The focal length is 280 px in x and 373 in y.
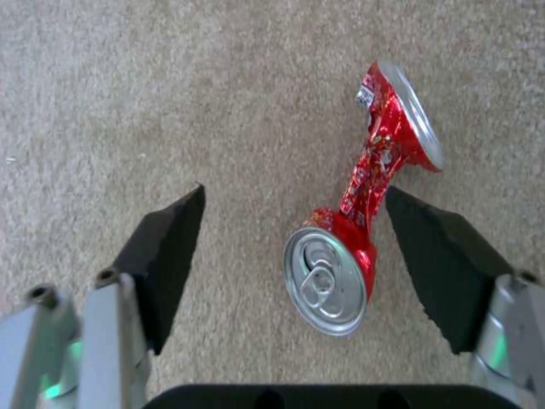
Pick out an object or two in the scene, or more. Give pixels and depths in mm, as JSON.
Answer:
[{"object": "can", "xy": [355, 227], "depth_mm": 153}]

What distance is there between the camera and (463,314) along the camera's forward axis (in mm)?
85

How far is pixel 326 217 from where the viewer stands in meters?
0.155

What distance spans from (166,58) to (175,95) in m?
0.025

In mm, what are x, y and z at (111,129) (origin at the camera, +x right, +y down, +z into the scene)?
(-140, -49, 236)

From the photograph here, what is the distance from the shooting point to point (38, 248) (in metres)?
0.255

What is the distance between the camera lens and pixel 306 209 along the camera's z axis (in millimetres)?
188

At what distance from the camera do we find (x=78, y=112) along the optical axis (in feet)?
0.810

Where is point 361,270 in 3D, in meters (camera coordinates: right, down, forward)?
(0.046, 0.026, 0.142)

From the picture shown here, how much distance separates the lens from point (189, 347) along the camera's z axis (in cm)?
20.8

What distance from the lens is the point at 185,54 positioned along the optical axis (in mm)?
218

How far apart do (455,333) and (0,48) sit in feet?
1.360

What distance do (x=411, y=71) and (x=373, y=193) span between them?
2.74 inches

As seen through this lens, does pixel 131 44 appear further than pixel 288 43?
Yes

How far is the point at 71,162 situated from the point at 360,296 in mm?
261

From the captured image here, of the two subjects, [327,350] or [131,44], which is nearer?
[327,350]

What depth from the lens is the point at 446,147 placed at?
164mm
